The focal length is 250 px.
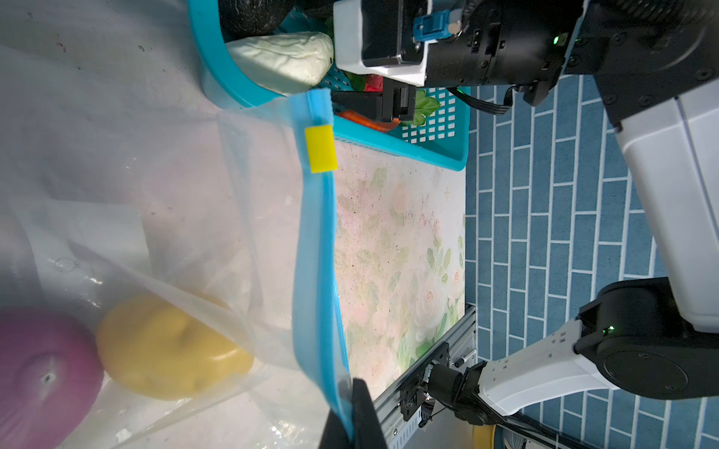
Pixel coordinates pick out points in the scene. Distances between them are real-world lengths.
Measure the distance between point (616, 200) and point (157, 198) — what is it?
30.81 inches

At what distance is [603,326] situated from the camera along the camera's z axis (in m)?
0.261

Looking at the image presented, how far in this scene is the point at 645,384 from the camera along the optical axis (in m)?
0.226

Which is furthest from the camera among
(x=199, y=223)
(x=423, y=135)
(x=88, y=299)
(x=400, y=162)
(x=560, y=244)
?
(x=560, y=244)

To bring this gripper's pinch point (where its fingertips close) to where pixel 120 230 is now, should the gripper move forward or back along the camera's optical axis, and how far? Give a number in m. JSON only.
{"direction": "forward", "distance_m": 0.083}

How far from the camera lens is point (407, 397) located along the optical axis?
1.545 ft

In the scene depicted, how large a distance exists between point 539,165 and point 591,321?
44.6 centimetres

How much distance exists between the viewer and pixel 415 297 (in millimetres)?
494

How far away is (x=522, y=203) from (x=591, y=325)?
429mm

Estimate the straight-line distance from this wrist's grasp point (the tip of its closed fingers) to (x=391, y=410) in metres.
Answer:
0.428

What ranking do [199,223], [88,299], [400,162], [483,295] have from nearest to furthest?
[88,299]
[199,223]
[400,162]
[483,295]

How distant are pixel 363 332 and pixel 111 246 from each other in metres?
0.304

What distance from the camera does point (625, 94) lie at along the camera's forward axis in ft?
0.510

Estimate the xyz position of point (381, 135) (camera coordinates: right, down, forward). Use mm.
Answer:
(27, -88, 216)

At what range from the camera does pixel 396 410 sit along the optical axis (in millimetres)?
460

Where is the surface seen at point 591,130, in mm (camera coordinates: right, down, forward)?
(516, -229, 538)

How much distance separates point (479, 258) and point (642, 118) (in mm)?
620

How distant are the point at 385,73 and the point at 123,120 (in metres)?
0.182

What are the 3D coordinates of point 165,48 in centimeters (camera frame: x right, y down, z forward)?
(-13.9, -13.9, 19.0)

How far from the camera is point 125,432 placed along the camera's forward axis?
186 mm

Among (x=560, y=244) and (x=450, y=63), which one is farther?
(x=560, y=244)

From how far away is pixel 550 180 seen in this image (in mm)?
597

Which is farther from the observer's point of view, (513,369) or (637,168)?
(513,369)

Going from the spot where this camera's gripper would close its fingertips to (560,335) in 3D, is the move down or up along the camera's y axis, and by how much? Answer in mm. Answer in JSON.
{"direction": "down", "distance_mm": 56}

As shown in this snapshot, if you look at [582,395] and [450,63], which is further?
[582,395]

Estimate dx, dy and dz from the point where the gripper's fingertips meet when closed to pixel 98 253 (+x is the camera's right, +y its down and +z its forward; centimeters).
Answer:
(-16.9, -4.6, 7.6)

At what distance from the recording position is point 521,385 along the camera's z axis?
1.116ft
